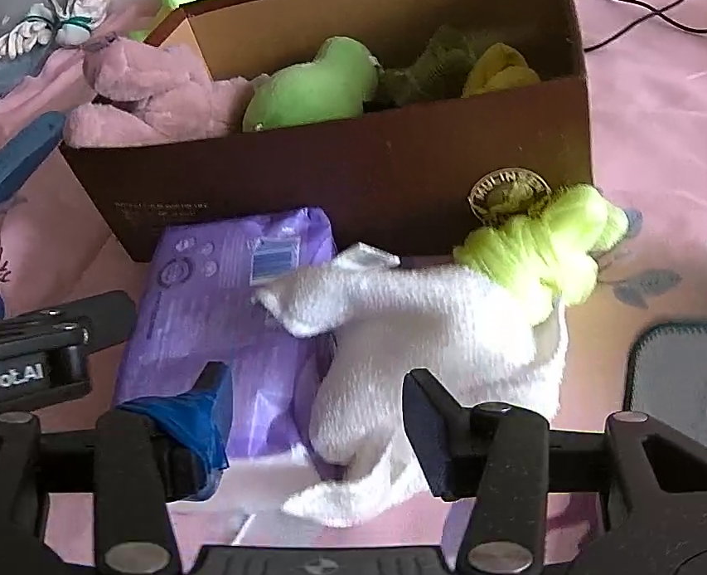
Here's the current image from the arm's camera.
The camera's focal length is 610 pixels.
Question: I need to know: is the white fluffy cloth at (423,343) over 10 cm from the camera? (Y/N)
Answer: Y.

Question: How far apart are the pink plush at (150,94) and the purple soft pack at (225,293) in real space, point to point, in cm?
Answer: About 15.6 cm, straight-line.

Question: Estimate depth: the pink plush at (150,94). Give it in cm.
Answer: That's 36.9 cm.

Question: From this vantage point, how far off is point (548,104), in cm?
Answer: I'd estimate 27.1 cm.

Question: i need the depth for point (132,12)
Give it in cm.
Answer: Around 84.2 cm.

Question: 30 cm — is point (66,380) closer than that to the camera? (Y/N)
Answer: Y.

